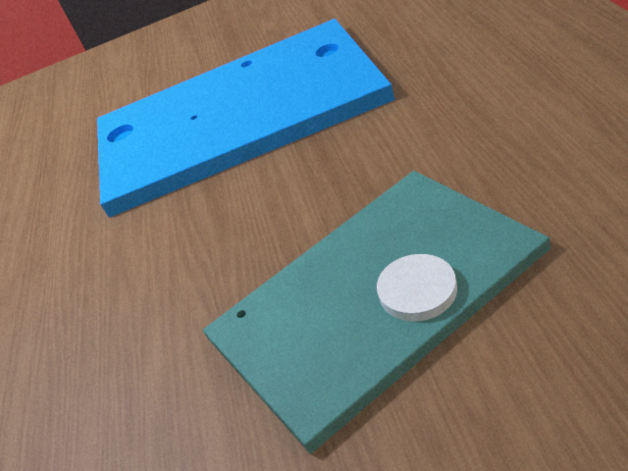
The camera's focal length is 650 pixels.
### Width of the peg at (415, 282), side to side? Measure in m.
0.036

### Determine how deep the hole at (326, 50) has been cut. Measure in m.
0.006

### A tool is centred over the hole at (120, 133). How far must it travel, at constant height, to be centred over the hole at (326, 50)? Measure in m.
0.171

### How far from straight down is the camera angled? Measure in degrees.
49

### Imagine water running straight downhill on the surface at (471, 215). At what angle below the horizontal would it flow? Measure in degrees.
0

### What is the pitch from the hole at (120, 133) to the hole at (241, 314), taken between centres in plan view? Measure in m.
0.233

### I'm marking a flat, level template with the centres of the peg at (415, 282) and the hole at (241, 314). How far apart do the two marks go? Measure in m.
0.089

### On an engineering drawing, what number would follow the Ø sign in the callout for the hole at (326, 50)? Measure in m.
0.018

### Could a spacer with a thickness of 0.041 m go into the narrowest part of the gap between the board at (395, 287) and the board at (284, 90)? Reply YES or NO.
YES.

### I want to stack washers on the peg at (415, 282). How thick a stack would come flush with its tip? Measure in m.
0.006

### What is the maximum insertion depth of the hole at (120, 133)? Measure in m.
0.006

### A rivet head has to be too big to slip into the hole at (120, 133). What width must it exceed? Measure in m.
0.022

